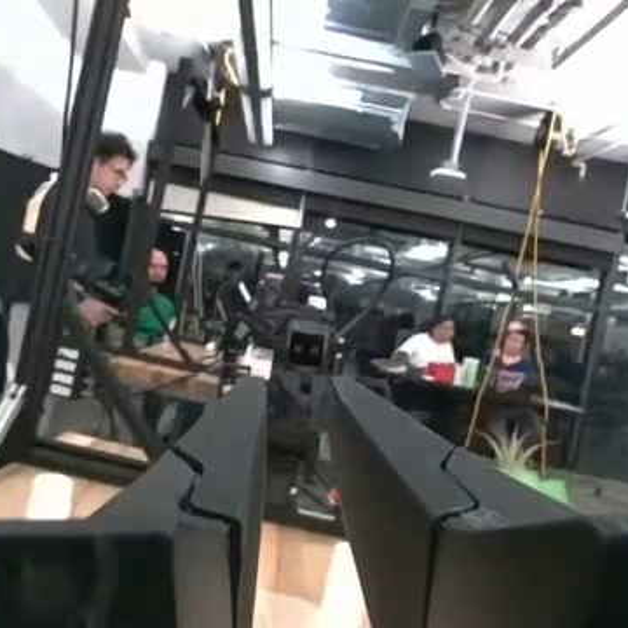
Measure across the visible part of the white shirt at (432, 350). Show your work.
Real size ~ 34.3 cm
Edges: (398, 350), (452, 350)
Size in pixels = 452 - 398 = 54 px
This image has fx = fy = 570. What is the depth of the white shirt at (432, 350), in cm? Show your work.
Distance from the camera = focal length * real size / size in pixels = 570 * 34.3 / 54 = 362.1 cm
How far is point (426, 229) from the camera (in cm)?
390.1
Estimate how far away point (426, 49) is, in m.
3.127
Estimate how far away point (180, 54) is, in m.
2.622
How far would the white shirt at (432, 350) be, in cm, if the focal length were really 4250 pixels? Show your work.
Distance from the camera = focal length * real size / size in pixels = 4250 * 34.3 / 54 = 2699.5 cm
